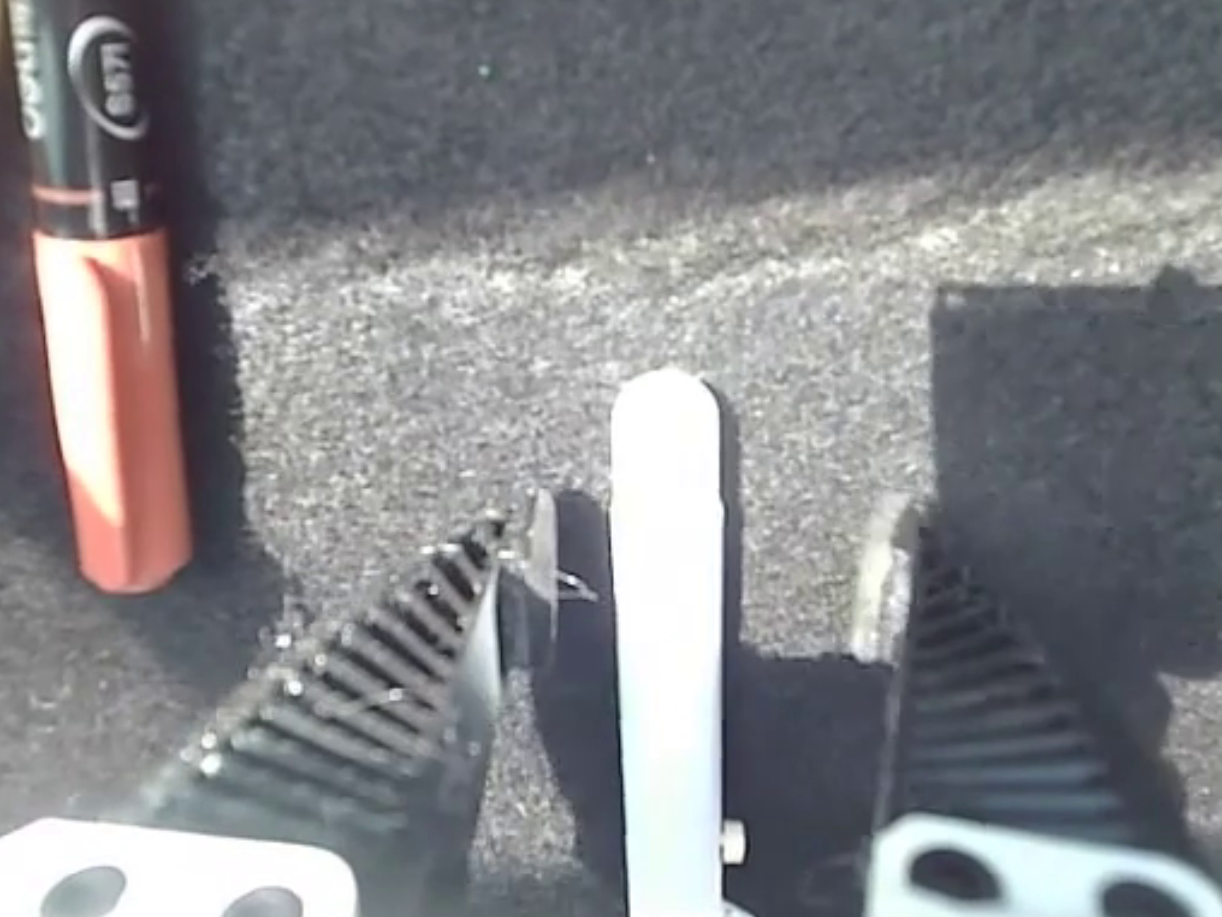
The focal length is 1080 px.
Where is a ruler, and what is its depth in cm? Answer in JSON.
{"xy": [667, 759], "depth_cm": 13.3}
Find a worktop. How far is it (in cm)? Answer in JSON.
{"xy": [915, 34], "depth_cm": 11.5}
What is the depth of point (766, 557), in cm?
13.5
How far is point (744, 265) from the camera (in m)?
0.123
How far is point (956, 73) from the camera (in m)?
0.116
